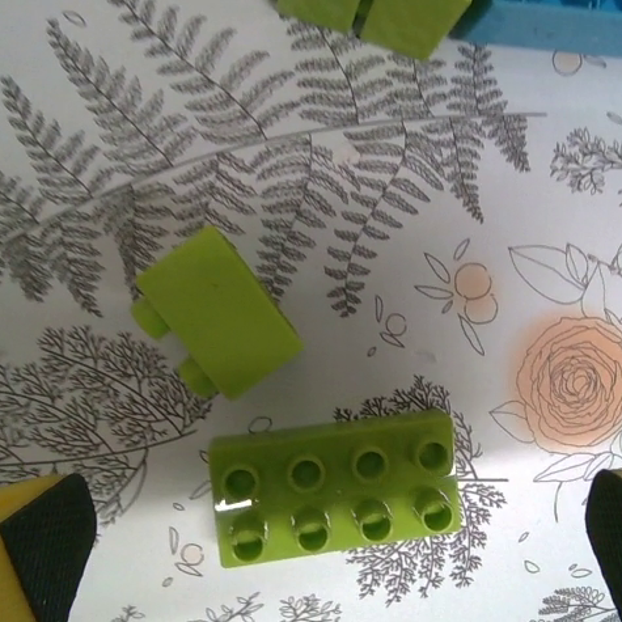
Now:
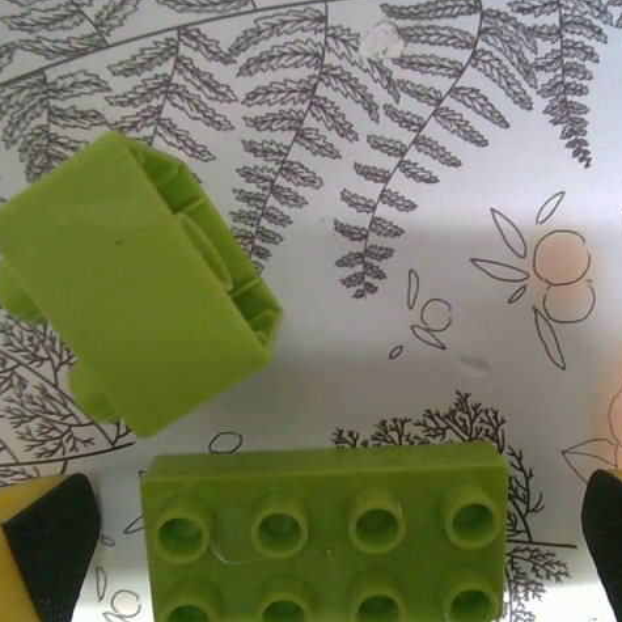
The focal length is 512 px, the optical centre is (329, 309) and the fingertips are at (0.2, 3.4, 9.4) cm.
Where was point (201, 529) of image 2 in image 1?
[254, 478]
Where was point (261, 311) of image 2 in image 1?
[290, 325]
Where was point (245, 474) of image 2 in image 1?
[279, 440]
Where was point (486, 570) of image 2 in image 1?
[445, 492]
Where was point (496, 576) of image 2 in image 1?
[453, 496]
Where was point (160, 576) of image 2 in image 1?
[226, 516]
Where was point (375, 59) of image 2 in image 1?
[342, 165]
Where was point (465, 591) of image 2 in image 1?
[433, 507]
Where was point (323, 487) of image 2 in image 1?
[332, 443]
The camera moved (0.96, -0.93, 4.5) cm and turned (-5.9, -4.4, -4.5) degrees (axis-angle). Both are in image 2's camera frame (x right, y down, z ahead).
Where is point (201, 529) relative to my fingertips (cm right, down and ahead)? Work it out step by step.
Same point in image 1: (254, 478)
Lens distortion: small
Without the rotation = (254, 478) rotated by (5.9, 4.4, 4.5) degrees = (285, 415)
Parallax in y = 415 − 529 = -114 px
Pixels from centre = 415 − 309 = 106 px
Depth = (focal length × move down − pixels from centre × move ahead) ÷ parallax = (512 × (-0.93) − 106 × 4.5) ÷ (-114) = (-476.16 − 477) ÷ (-114) = -953.16 ÷ (-114) = 8.4 cm
Right of the camera = (x − centre x) × depth ÷ focal length = (201 − 329) × 8.4 ÷ 512 = -2.1 cm
Down from the camera = (y − centre y) × depth ÷ focal length = (529 − 309) × 8.4 ÷ 512 = 3.6 cm
From the fingertips = (right, down, depth) − fingertips = (-2.1, 3.6, 8.4) − (0.2, 3.4, 9.4) = (-2.3, 0.2, -1.0) cm
Between the fingers? maybe
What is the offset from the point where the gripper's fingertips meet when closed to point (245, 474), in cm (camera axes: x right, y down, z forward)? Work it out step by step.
Same point in image 1: (279, 440)
Lens distortion: small
Without the rotation = (279, 440) rotated by (5.9, 4.4, 4.5) degrees = (311, 382)
Parallax in y = 382 − 474 = -92 px
Pixels from centre = 382 − 309 = 73 px
Depth = (focal length × move down − pixels from centre × move ahead) ÷ parallax = (512 × (-0.93) − 73 × 4.5) ÷ (-92) = (-476.16 − 328.5) ÷ (-92) = -804.66 ÷ (-92) = 8.7 cm
Right of the camera = (x − centre x) × depth ÷ focal length = (245 − 329) × 8.7 ÷ 512 = -1.4 cm
Down from the camera = (y − centre y) × depth ÷ focal length = (474 − 309) × 8.7 ÷ 512 = 2.8 cm
From the fingertips = (right, down, depth) − fingertips = (-1.4, 2.8, 8.7) − (0.2, 3.4, 9.4) = (-1.6, -0.6, -0.7) cm
Between the fingers? yes
